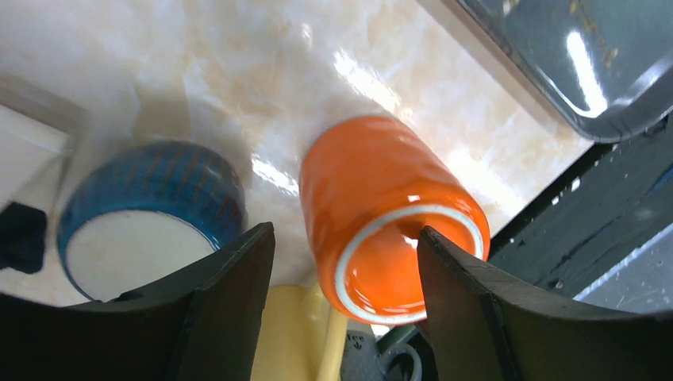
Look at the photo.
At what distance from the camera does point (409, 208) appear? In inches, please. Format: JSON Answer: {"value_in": 5.3}
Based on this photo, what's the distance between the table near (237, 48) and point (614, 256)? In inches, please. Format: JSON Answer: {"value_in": 13.7}
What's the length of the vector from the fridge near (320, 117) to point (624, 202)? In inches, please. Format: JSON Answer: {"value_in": null}
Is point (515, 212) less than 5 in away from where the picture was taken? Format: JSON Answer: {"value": false}
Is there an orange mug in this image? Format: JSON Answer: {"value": true}
